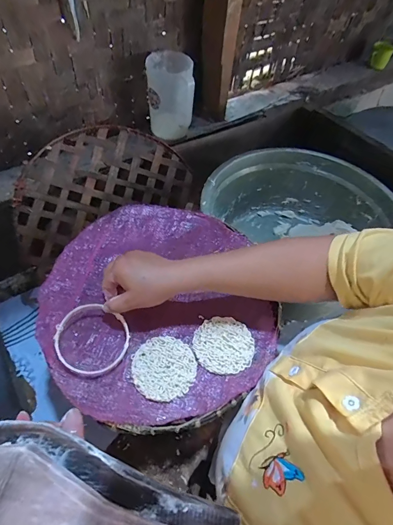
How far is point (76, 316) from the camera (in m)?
0.397
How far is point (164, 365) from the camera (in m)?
0.400
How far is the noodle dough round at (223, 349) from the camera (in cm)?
42.3
